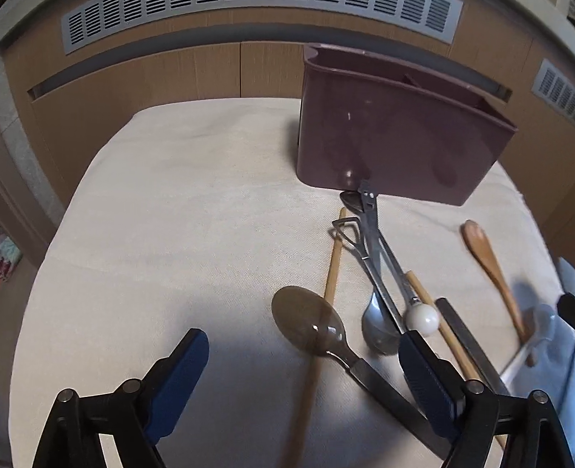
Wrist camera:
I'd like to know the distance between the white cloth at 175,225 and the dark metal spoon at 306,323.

About 121mm

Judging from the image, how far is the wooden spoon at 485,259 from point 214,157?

About 266mm

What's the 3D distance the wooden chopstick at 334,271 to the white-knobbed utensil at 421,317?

About 64mm

